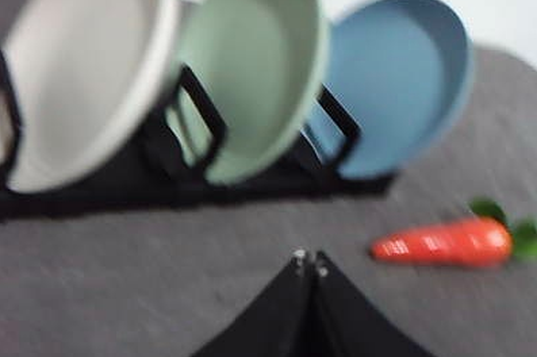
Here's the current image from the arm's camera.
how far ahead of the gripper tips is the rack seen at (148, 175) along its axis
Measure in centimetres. 36.5
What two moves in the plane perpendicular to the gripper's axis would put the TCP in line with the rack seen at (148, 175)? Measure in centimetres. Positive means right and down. [-13.6, 12.8]
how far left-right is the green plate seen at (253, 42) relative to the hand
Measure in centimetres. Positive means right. -5.2
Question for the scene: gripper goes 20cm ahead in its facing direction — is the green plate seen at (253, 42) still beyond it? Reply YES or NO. YES
